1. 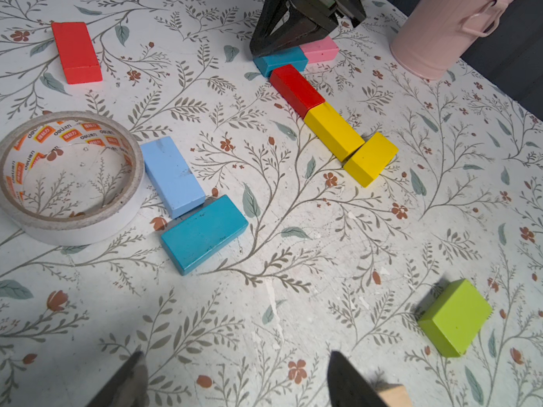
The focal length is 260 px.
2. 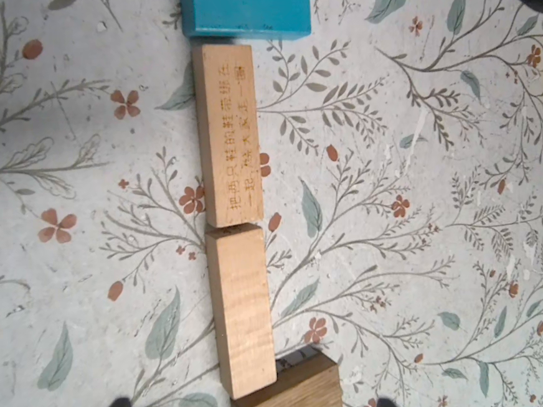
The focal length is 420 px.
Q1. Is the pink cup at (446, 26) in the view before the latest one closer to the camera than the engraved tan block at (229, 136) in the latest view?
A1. no

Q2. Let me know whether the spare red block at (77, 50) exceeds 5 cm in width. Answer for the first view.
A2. no

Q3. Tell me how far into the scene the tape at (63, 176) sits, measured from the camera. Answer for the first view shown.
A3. roughly 19.9 cm

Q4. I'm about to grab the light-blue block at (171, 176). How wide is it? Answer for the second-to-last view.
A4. roughly 3.1 cm

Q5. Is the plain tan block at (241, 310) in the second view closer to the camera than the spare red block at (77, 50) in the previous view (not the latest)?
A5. yes

